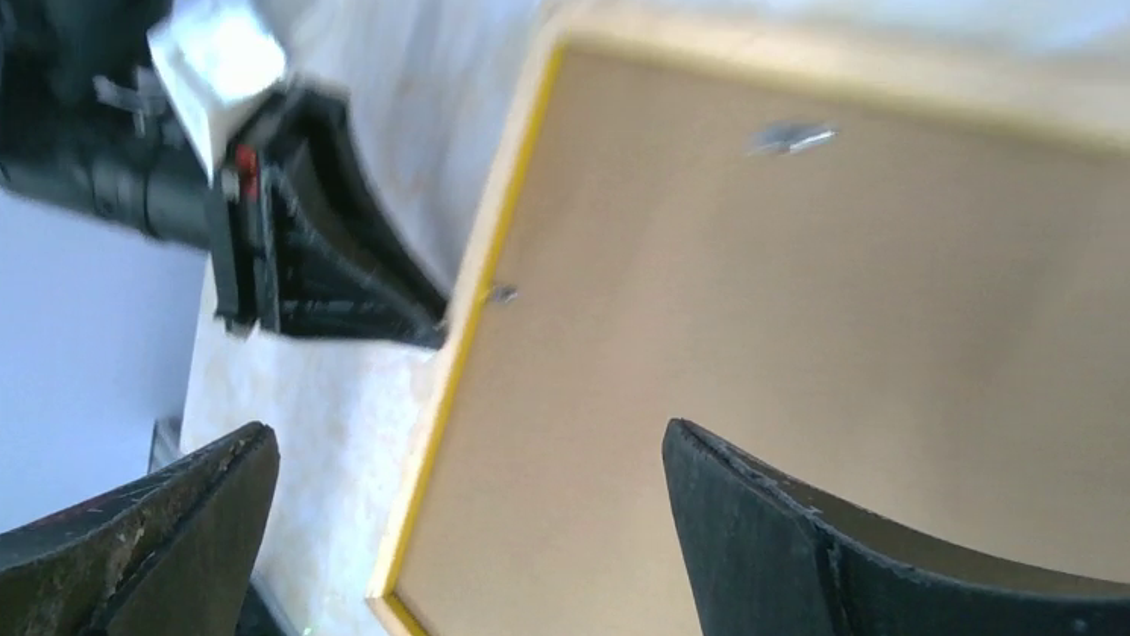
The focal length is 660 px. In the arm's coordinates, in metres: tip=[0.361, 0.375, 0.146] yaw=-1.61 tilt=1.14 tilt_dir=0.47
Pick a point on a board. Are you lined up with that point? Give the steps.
Board: pixel (838, 289)
Where the gripper would land if it went straight down: (731, 410)
Error right in the picture ≈ 0.037 m
Error up in the picture ≈ 0.041 m
Picture right, in the arm's axes = (cos(yaw), sin(yaw)) = (cos(-1.61), sin(-1.61)) = (-0.039, -0.999)
Picture up, in the arm's axes = (-sin(yaw), cos(yaw)) = (0.999, -0.039)
Move = error right × picture right + error up × picture up = 0.037 × (-0.039, -0.999) + 0.041 × (0.999, -0.039) = (0.040, -0.039) m
New position = tip + move = (0.361, 0.375) + (0.040, -0.039) = (0.401, 0.336) m
Distance to move = √(0.040² + (-0.039)²) = 0.056 m
Lined up (within 0.02 m)? 0.056 ≥ 0.02, so no
